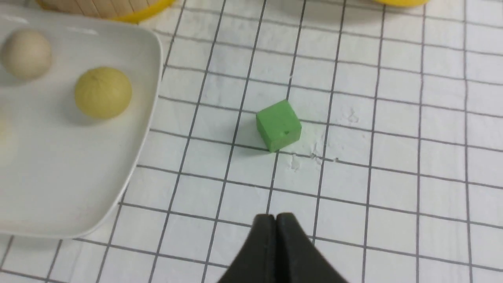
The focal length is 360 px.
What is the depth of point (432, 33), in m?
0.423
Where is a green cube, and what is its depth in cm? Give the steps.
Position in the image: (278, 123)
Edges: (269, 106), (288, 144)
Span in pixels = sqrt((288 - 269)**2 + (144 - 106)**2) = 42 px
True span ~ 4.4 cm
Distance = focal length * true span / span in pixels = 360 * 4.4 / 42 = 37.7 cm
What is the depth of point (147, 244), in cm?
34.3
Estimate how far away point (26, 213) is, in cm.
35.0
